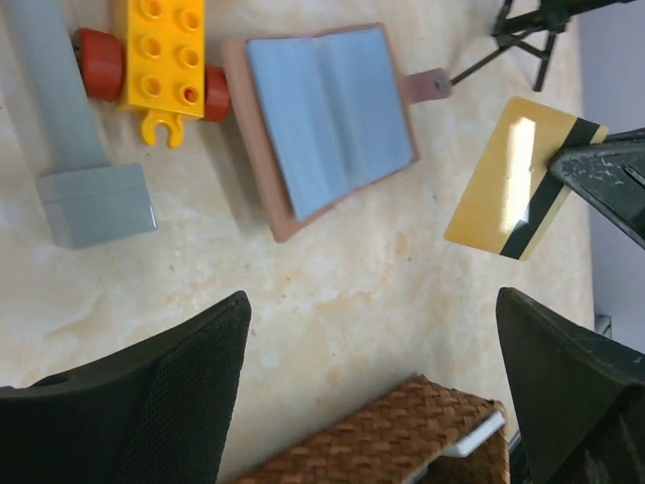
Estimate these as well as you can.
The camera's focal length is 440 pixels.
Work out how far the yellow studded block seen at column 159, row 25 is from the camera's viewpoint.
180 mm.
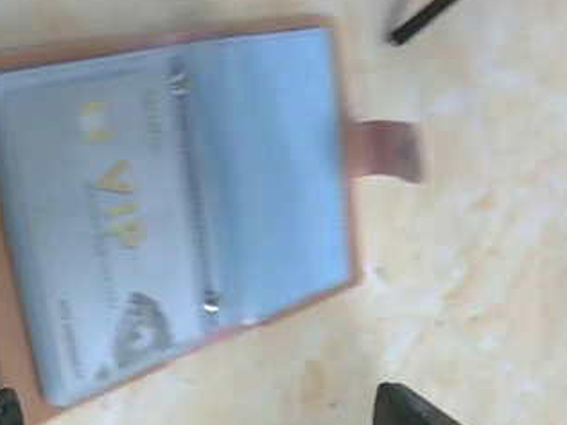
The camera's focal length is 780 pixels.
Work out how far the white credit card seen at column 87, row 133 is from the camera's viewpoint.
221 mm.
